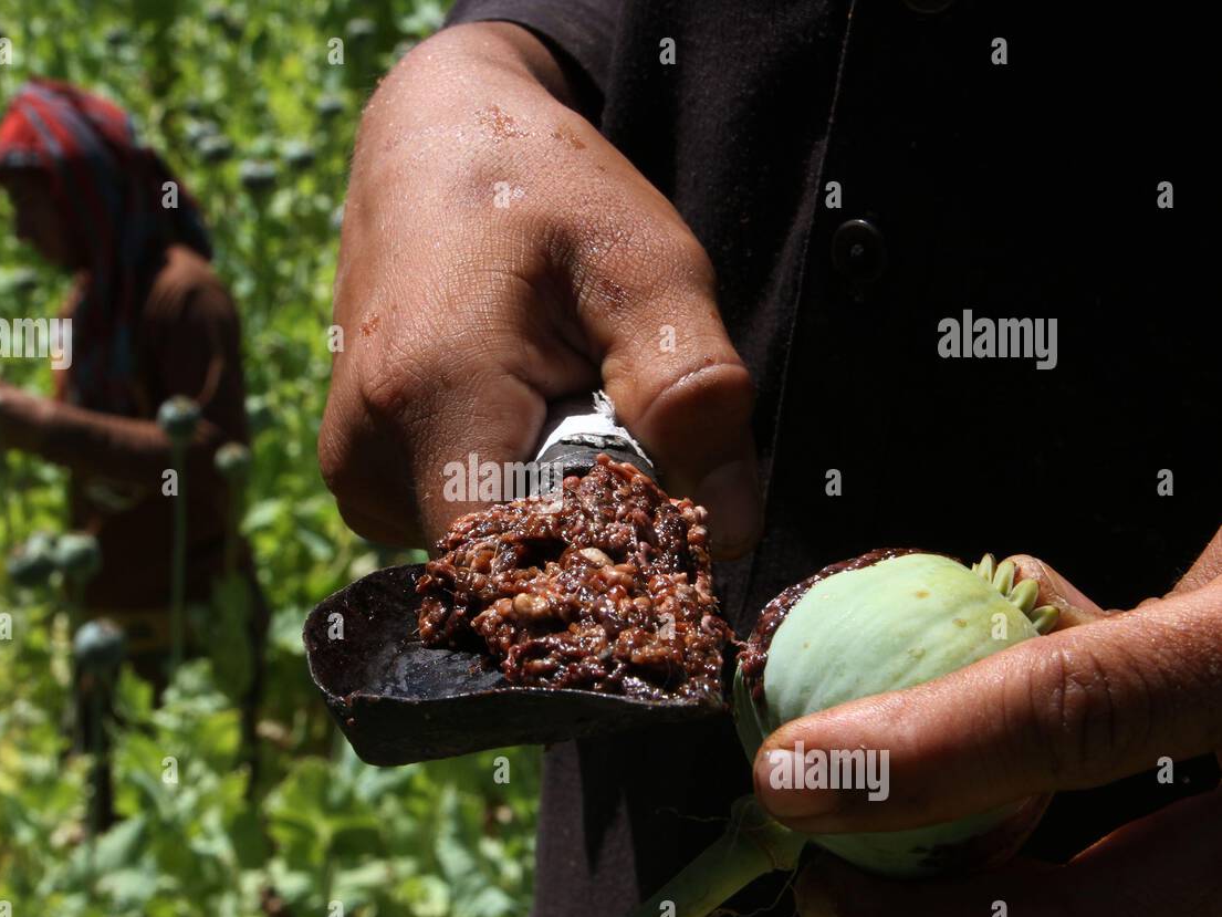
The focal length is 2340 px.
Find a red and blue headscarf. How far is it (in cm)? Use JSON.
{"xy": [101, 223], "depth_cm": 316.4}
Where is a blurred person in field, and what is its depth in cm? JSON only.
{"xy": [124, 361], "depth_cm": 311.4}
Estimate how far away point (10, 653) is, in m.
3.44
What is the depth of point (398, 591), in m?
1.41
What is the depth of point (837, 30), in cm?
149.8
